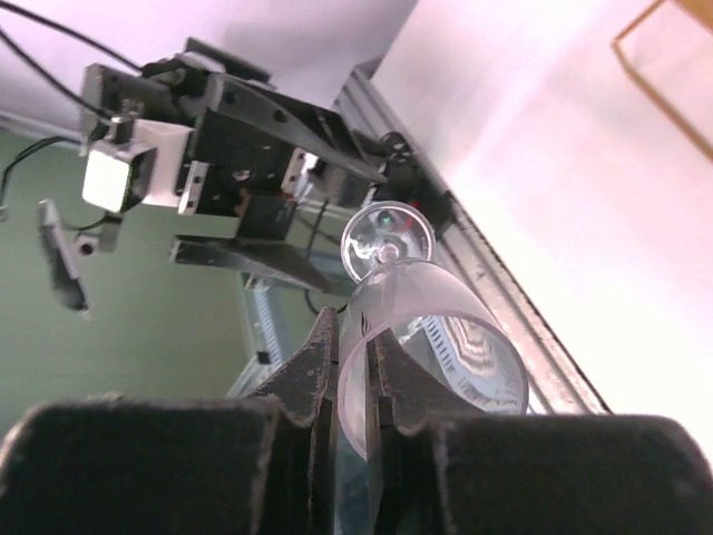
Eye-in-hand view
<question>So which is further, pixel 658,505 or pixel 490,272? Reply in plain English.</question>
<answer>Farther: pixel 490,272</answer>
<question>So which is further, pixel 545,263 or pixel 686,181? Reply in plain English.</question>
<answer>Farther: pixel 545,263</answer>
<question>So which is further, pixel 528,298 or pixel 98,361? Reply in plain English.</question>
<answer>Farther: pixel 98,361</answer>
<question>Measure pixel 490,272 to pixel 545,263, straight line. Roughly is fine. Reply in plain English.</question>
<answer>Approximately 7 cm.</answer>
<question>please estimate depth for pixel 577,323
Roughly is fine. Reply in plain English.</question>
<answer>I'd estimate 40 cm.</answer>
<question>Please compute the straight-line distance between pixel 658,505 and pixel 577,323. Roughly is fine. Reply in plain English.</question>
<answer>Around 42 cm.</answer>
